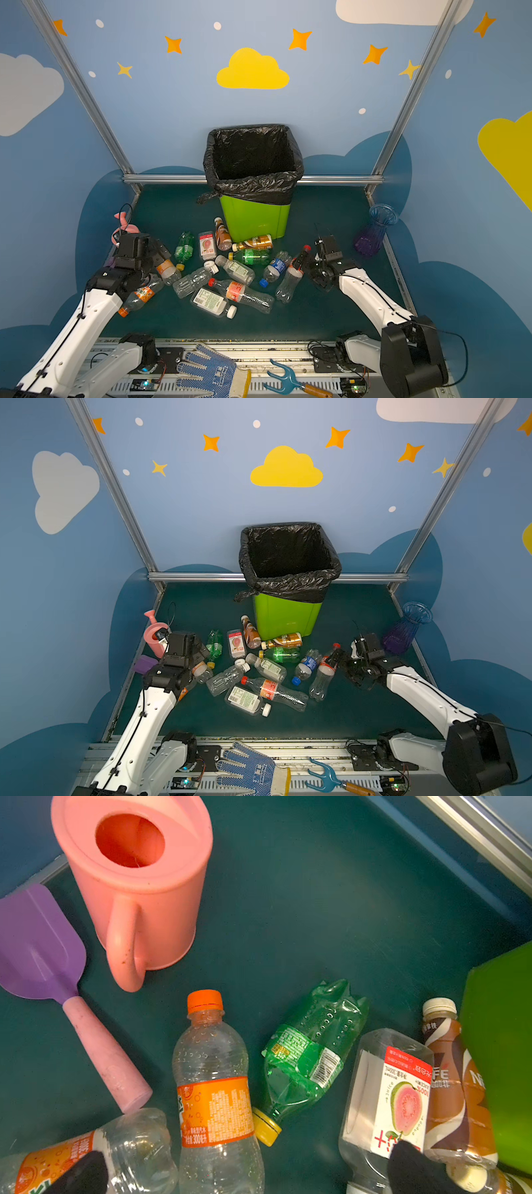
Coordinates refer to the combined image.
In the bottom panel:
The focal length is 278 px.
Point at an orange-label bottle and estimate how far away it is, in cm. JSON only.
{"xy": [217, 1105], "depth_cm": 19.8}
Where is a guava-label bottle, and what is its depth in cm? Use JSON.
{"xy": [388, 1105], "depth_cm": 24.8}
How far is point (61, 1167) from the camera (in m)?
0.17
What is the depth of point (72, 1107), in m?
0.23
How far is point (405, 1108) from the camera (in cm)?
25.0
